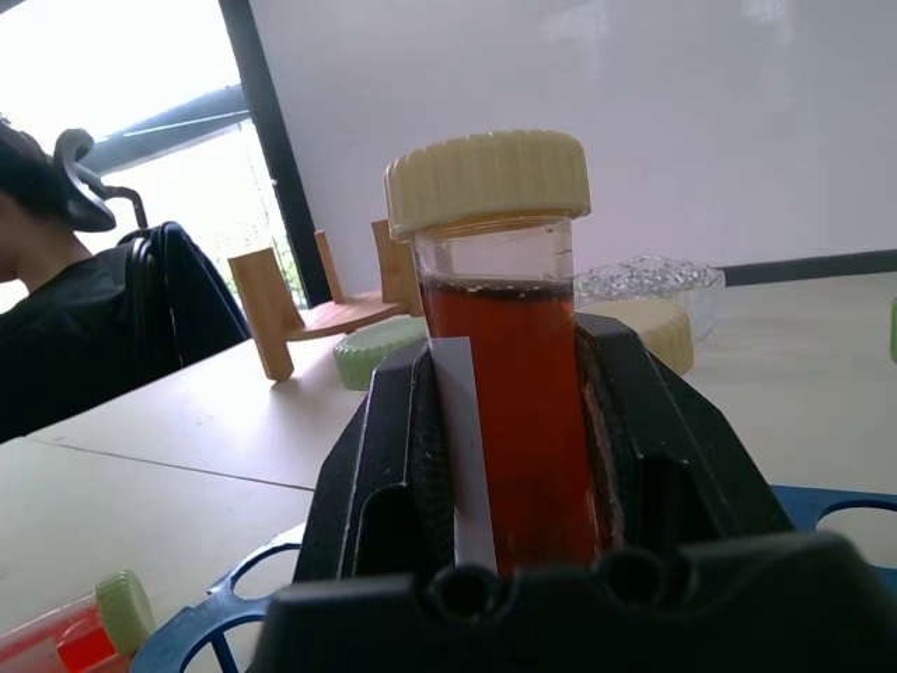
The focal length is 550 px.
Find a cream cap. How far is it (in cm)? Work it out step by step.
Location: (489, 177)
Opposite edges: (385, 193), (587, 168)
Apparent size = √((587 − 385)² + (193 − 168)²) = 204 px
True size ≈ 3.1 cm
Distance = focal length × true size ÷ apparent size = 550 × 3.1 ÷ 204 = 8.4 cm
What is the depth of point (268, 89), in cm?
100.2
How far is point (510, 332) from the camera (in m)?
0.08
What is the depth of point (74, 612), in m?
0.24
